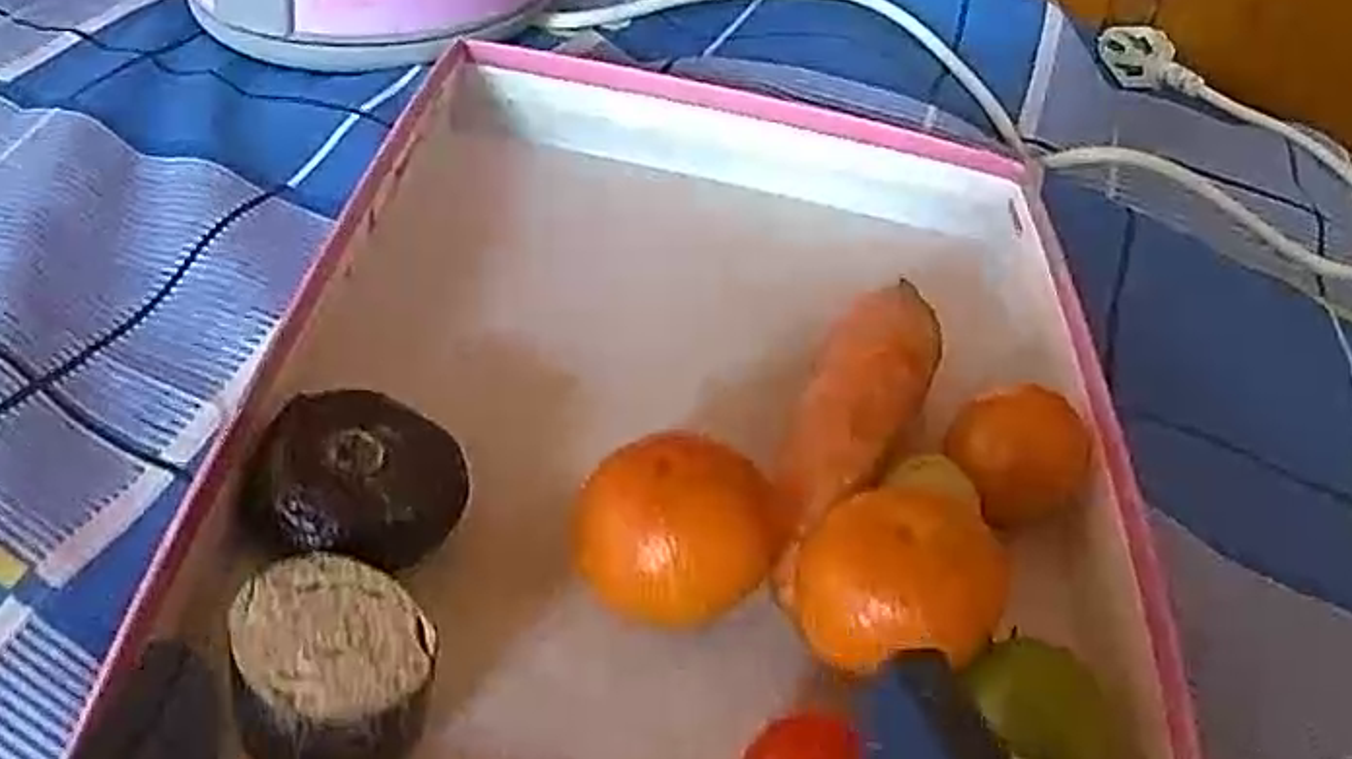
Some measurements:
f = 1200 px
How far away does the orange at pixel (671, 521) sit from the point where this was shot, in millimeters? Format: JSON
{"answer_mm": 217}
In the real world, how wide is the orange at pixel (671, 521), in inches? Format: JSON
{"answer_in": 1.5}
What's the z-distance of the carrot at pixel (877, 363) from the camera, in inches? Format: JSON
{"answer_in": 10.5}
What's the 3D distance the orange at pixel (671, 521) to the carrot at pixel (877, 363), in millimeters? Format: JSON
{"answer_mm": 79}
